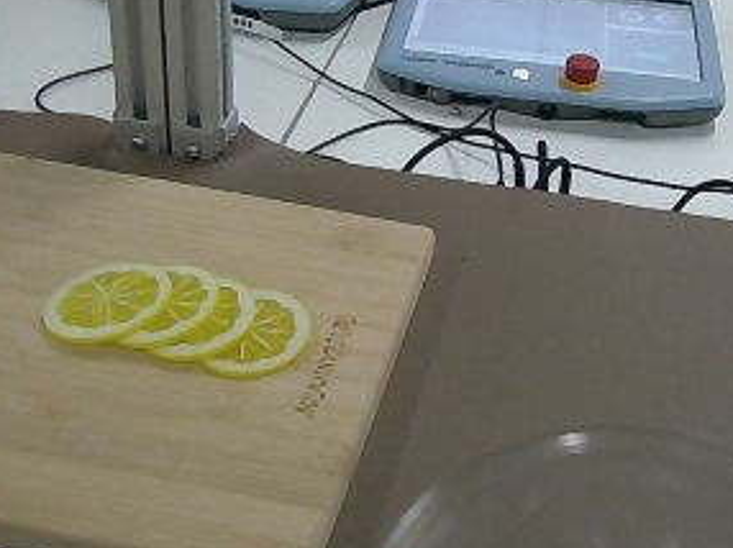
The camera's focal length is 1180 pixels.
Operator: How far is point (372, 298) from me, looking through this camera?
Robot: 23.6 inches.
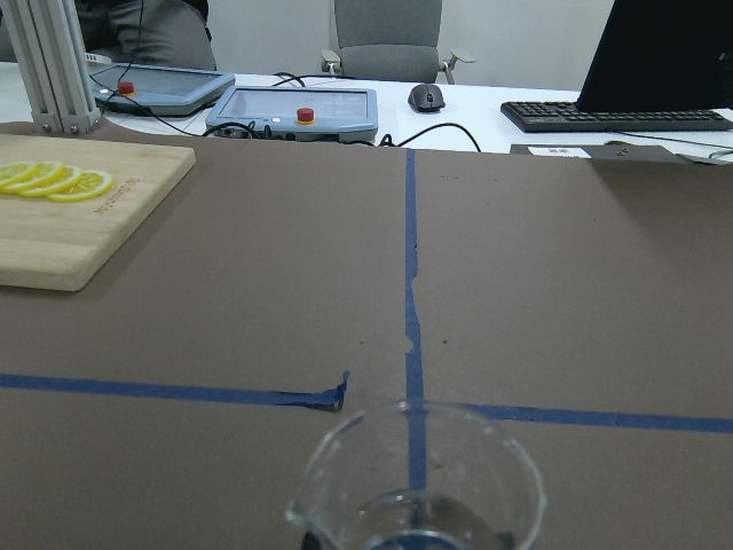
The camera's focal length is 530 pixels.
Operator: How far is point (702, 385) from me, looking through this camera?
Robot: 12.9 inches.
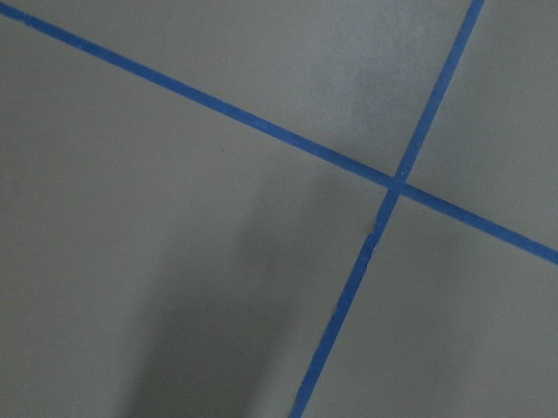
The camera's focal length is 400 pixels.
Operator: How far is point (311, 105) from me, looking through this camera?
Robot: 13.2 inches.
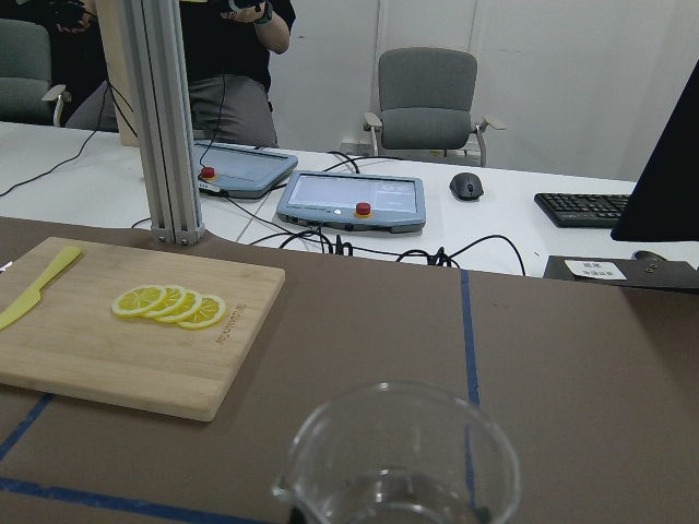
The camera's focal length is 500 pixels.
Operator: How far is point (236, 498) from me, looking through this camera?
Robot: 15.5 inches.
